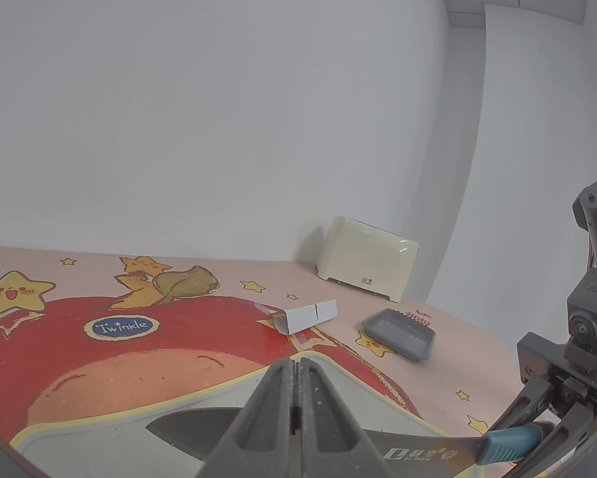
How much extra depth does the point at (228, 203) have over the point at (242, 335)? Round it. 8 inches
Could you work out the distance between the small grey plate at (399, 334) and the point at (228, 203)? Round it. 15 inches
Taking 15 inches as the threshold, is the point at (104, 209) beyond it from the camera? no
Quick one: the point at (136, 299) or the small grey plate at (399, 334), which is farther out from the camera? the small grey plate at (399, 334)
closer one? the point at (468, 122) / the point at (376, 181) the point at (376, 181)
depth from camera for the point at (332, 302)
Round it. 13 inches
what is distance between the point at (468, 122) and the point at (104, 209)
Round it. 78 inches
